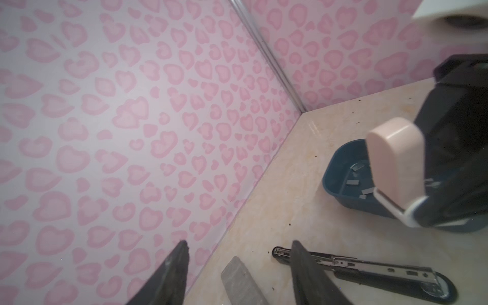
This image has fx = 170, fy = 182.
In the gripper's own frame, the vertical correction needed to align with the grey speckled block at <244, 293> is 35.6cm down.
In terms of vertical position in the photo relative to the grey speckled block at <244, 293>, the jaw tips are further up.
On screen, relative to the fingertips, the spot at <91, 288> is lower.
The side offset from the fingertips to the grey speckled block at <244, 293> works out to 2.0cm to the right.
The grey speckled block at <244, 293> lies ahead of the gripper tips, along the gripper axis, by 15.1cm.
